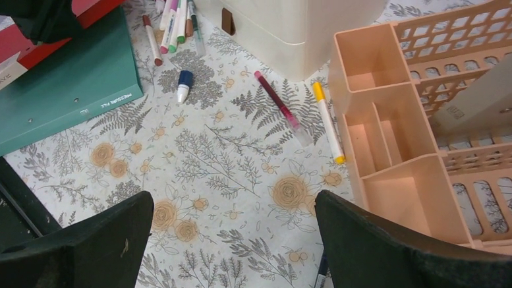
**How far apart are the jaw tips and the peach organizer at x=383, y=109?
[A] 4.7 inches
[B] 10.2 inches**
[B]

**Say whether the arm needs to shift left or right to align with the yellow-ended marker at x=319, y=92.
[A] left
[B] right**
[B]

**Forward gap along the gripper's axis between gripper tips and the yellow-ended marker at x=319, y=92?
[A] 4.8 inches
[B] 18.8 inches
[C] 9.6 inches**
[C]

